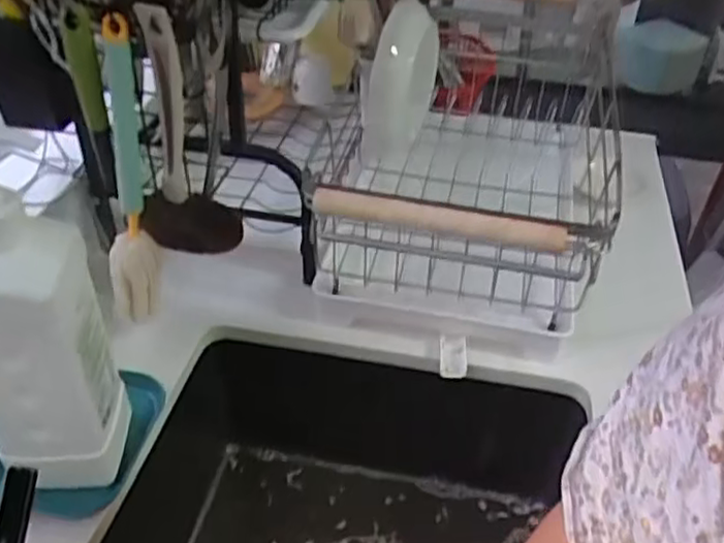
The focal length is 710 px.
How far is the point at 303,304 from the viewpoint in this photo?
70.2 centimetres

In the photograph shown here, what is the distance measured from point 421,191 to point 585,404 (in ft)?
1.05

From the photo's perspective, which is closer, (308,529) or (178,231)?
(178,231)

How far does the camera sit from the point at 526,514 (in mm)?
762

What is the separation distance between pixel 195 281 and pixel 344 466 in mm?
265

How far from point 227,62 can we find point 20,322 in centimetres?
26.3

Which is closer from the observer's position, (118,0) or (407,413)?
(118,0)

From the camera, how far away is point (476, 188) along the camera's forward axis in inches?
32.23

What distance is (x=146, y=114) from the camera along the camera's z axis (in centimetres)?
60.2

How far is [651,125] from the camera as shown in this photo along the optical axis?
3.225 ft

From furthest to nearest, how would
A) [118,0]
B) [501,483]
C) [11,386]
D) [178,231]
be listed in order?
[501,483]
[178,231]
[118,0]
[11,386]

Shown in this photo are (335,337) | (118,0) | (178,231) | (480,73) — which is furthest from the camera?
(480,73)

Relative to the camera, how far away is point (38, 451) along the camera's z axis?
1.689ft

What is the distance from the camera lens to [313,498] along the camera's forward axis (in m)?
0.79

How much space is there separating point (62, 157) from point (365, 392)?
0.37 metres

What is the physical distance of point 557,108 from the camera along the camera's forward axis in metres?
0.90

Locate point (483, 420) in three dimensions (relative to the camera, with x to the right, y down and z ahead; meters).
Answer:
(0.122, 0.150, 0.713)

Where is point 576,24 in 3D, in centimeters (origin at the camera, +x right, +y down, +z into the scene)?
(31.7, -36.5, 104.7)

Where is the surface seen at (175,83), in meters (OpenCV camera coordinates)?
(-0.145, -0.147, 0.558)

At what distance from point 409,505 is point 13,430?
424 mm

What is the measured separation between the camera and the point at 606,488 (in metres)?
0.32

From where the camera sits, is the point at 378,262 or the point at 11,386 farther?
the point at 378,262

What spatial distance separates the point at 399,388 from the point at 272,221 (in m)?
0.21
